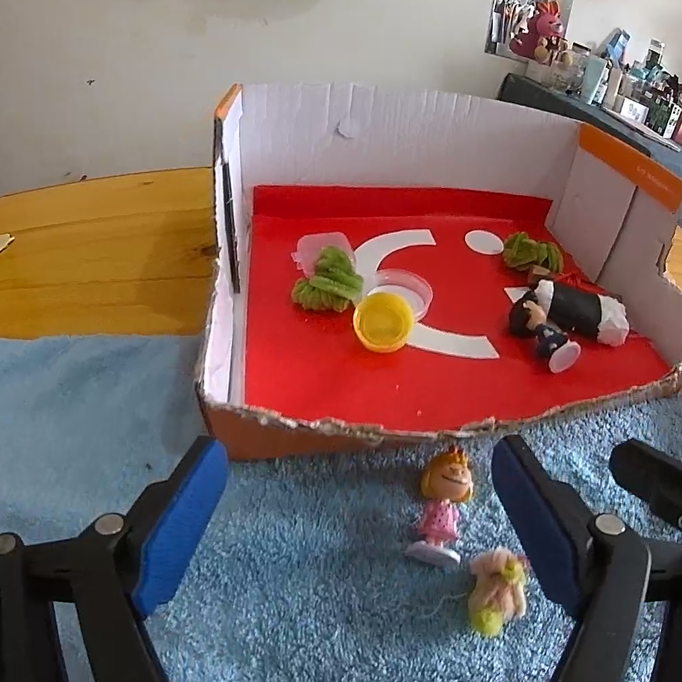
Would sliding the yellow cup leftward in the image start closing the horizontal gap to the fuzzy pink-and-yellow toy? Answer: No
Which way should a virtual pan shift the view, left or right, so that the black-and-white roll drifts toward the centre? Answer: Right
If the yellow cup got shoved away from the fuzzy pink-and-yellow toy, would it move to the right from the camera's view? Answer: No
For a grab at the centre of this view, which way should the robot correct to get the dark-haired figurine, left or right? Answer: Right
Swinging the camera right or left: which one points it more at the black-and-white roll? Answer: Right
